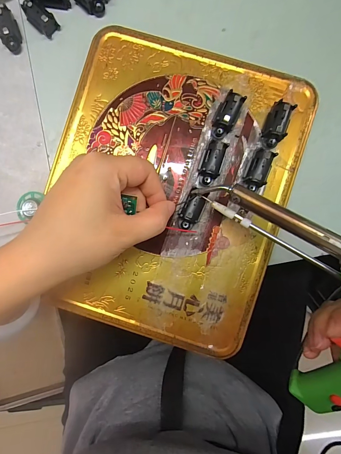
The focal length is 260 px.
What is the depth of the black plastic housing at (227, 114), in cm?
20.6
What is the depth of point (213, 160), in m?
0.199
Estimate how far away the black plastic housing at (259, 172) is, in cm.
20.6
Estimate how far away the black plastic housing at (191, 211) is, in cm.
20.6
